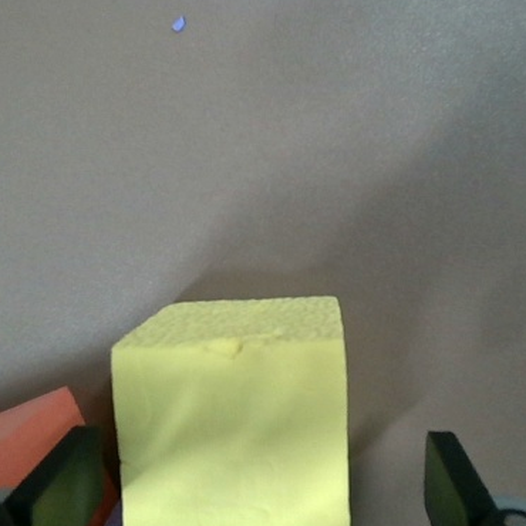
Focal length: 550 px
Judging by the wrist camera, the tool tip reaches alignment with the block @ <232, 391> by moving up.
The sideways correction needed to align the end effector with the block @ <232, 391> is 6 millimetres to the left.
